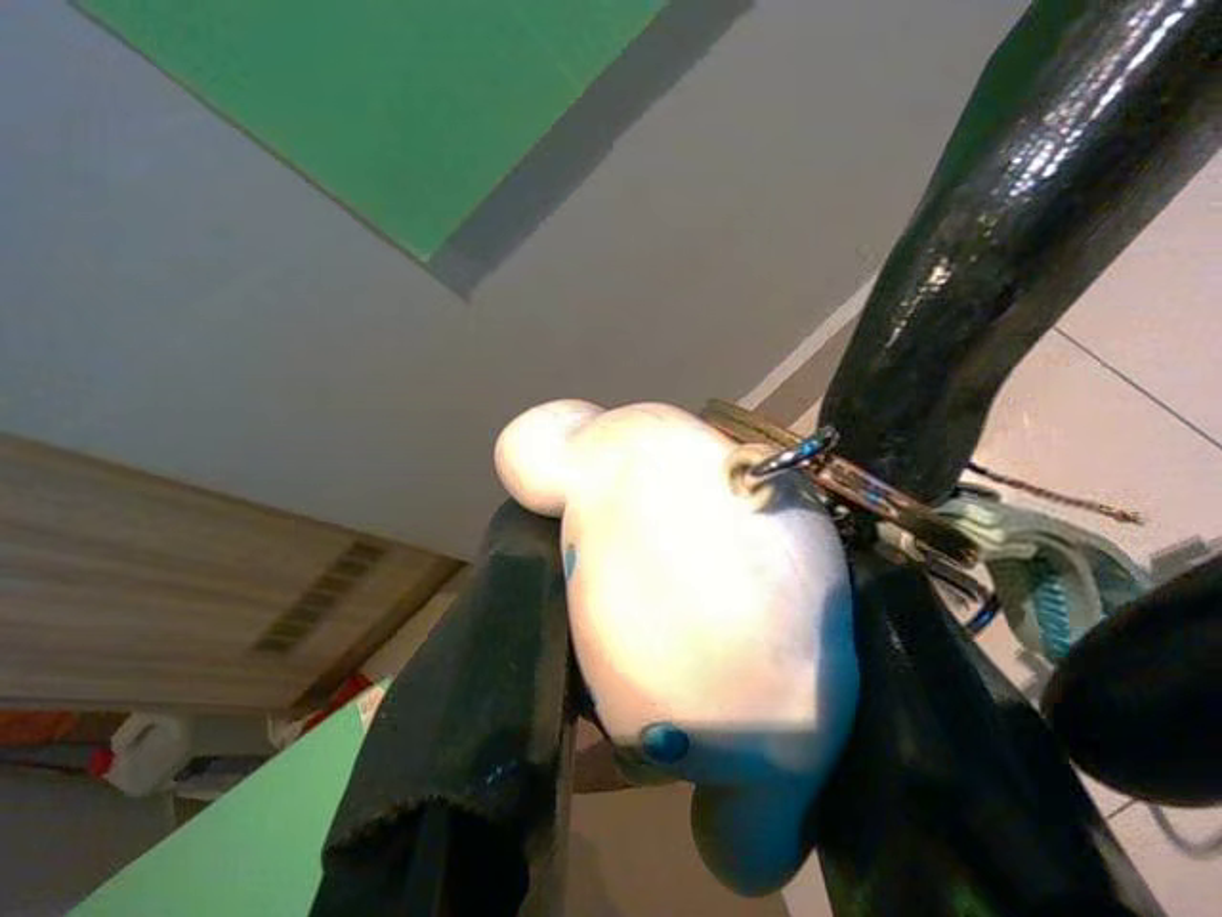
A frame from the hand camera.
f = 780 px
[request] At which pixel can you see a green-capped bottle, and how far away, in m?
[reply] Not visible.
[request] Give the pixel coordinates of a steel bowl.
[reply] Steel bowl not visible.
